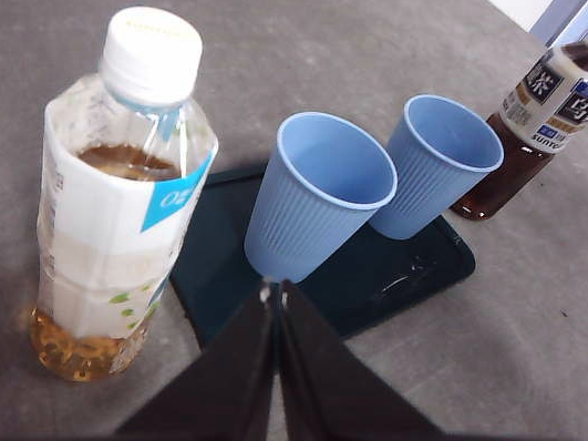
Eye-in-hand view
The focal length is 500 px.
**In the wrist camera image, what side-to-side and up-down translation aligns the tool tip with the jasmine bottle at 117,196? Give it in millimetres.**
left 56 mm, up 3 mm

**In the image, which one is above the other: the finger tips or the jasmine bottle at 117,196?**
the jasmine bottle at 117,196

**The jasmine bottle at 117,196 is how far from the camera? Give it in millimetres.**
roughly 174 mm

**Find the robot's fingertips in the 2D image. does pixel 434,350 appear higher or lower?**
lower

